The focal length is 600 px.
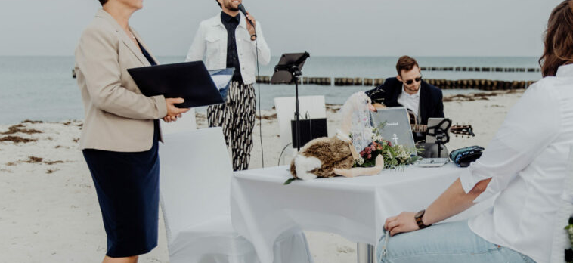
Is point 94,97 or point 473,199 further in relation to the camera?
point 94,97

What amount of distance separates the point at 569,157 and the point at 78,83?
2.15 meters

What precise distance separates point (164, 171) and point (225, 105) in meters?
2.61

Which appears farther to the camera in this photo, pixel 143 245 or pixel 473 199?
pixel 143 245

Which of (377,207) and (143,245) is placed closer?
(377,207)

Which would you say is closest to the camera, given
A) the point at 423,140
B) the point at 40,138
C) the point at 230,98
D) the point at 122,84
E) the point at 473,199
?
the point at 473,199

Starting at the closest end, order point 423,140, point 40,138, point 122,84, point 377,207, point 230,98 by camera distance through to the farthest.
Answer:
point 377,207 → point 122,84 → point 423,140 → point 230,98 → point 40,138

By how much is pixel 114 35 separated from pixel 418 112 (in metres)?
3.09

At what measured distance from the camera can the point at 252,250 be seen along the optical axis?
10.5 feet

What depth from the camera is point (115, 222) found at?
2.86 meters

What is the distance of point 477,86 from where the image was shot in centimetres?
3657

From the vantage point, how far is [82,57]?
270 centimetres

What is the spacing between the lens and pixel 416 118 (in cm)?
504

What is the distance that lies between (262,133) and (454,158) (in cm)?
952

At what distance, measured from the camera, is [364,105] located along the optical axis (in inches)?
113

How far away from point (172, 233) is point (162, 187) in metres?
0.26

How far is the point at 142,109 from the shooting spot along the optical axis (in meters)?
2.74

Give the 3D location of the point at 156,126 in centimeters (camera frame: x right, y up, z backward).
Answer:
(-62, 2, -296)

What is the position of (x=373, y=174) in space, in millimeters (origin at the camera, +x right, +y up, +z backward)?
(393, -198, -2690)

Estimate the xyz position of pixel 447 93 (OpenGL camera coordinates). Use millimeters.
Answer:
(8743, 2081, -31816)

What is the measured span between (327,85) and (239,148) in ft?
117

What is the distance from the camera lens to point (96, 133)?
2727 mm

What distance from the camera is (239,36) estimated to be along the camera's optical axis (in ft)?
19.1
